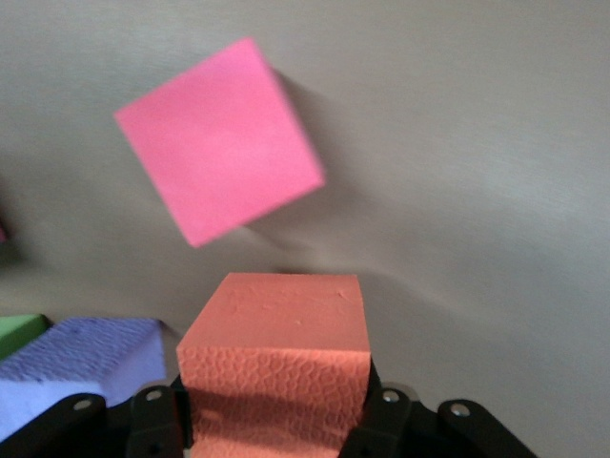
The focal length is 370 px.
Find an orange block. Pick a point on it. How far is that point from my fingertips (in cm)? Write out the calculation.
Where the fingertips would meet: pixel (284, 372), depth ~ 16.4 cm
Orange block: pixel (274, 357), depth ~ 11.4 cm
Ahead = object depth - fingertip depth = 11.4 - 16.4 = -5.0 cm
Right of the fingertips ~ 0.0 cm
Down from the fingertips ~ -2.4 cm
Distance = sqrt(ahead**2 + right**2 + down**2) = sqrt((-5.0)**2 + 0.0**2 + (-2.4)**2) = 5.5 cm
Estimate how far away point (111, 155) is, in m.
0.204
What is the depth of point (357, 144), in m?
0.196
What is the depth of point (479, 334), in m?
0.218
